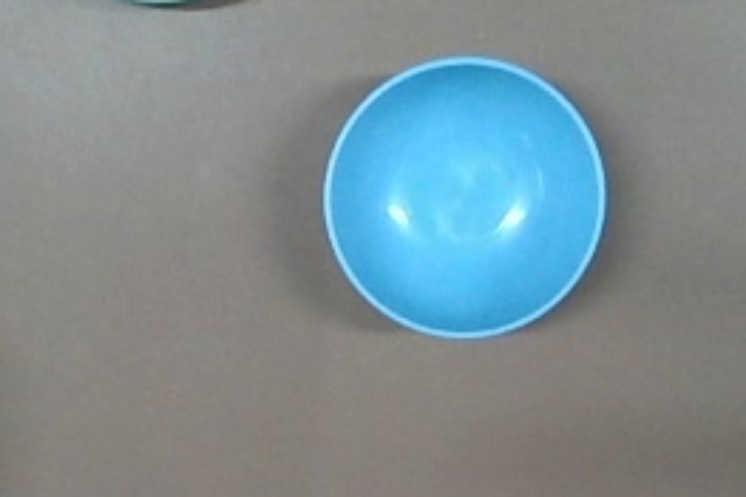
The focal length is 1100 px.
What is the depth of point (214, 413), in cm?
61.8
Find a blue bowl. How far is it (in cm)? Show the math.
Position in the image: (463, 200)
Edge pixels: (324, 198), (608, 198)
Size in pixels = 608 - 324 = 284 px
Physical size: about 13.8 cm
Distance from the camera = focal length * physical size / size in pixels = 1100 * 13.8 / 284 = 53.5 cm
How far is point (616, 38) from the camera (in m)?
0.56
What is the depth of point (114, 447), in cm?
62.4
